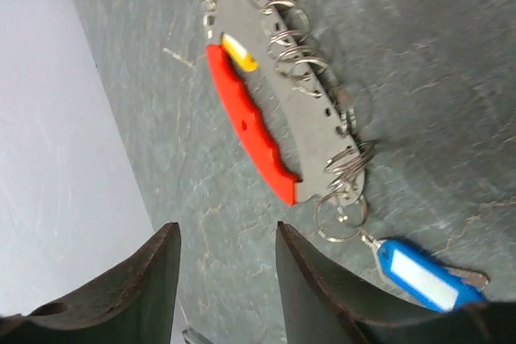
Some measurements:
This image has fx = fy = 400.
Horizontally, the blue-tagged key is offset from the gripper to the right.
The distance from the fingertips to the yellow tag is 13.4 centimetres.
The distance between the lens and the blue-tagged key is 15.6 centimetres.
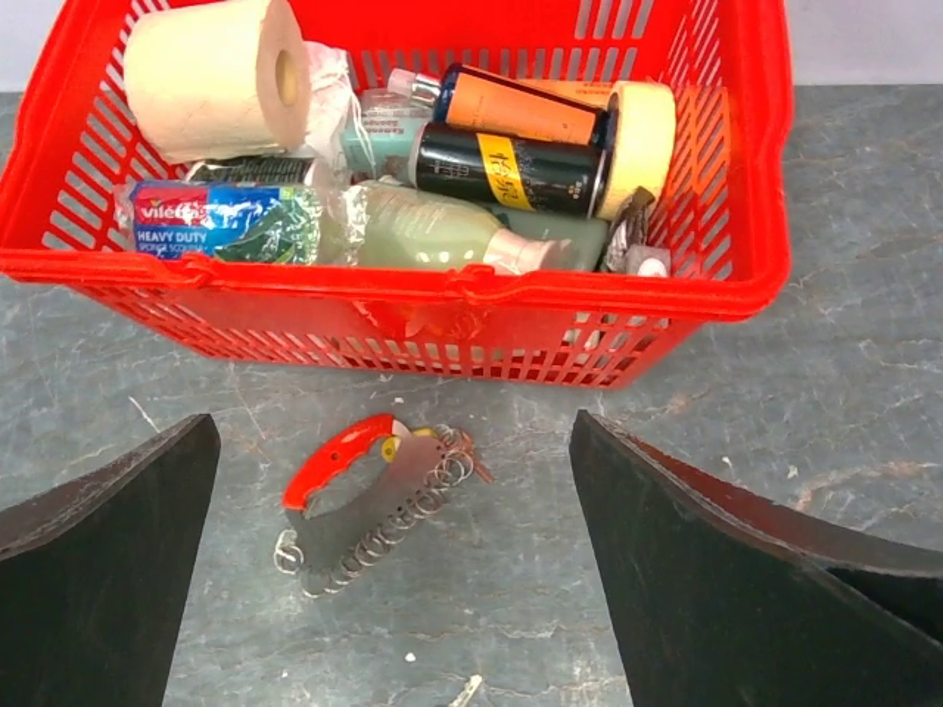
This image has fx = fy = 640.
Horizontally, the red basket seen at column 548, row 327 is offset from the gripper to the right.
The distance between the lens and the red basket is 38.6 centimetres.
